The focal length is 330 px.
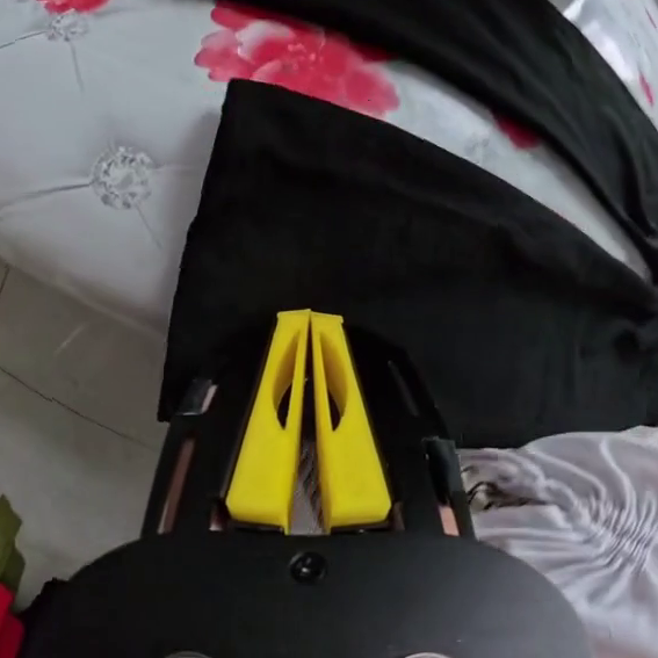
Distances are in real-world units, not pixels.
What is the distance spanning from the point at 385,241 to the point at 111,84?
166 millimetres

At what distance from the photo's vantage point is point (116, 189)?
0.124 m

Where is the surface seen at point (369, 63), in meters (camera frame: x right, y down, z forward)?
(0.026, -0.156, 0.154)

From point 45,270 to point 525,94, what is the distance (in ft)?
1.124

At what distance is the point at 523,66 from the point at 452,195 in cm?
15.8

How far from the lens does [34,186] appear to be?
0.360 feet

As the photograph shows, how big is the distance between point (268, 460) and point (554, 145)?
30.0 centimetres

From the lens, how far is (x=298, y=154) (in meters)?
0.148

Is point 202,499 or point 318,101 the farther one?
point 318,101

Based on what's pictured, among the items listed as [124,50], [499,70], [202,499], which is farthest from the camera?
[499,70]

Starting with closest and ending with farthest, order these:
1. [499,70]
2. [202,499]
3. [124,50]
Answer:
[202,499], [124,50], [499,70]

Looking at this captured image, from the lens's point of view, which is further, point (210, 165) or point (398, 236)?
point (398, 236)

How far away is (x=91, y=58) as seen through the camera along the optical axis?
0.102 m

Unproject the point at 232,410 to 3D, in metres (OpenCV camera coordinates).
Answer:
(-0.025, 0.021, 0.082)

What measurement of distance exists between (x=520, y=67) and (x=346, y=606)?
1.070 ft

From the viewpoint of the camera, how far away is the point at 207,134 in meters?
0.134

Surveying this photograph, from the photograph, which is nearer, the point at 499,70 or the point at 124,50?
the point at 124,50

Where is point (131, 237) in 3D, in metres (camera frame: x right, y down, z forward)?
(-0.092, -0.042, 0.131)

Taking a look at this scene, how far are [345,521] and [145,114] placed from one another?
17.9 centimetres

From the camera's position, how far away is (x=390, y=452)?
2.92 inches

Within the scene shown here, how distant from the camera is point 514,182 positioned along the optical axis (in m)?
0.203

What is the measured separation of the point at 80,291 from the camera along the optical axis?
14.1cm

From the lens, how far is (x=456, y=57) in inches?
6.45
